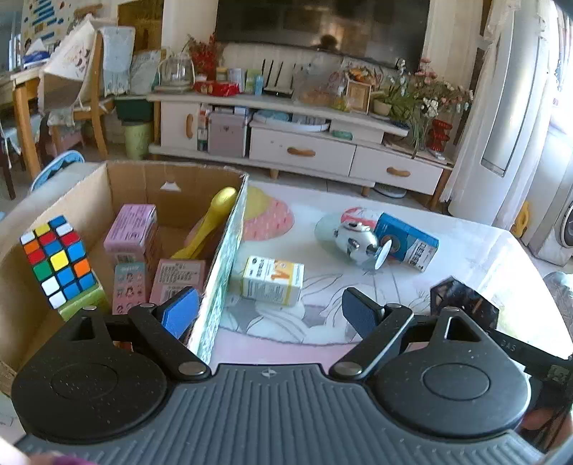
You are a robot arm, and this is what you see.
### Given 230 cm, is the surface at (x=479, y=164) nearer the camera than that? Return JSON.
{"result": true}

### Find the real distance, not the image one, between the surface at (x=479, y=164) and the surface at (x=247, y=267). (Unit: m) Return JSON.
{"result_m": 1.481}

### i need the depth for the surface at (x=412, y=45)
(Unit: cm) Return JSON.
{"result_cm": 109.6}

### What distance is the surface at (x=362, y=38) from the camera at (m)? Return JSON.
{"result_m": 1.142}

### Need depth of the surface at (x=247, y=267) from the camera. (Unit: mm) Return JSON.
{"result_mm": 285}

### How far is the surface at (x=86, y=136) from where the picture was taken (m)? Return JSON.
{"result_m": 1.617}

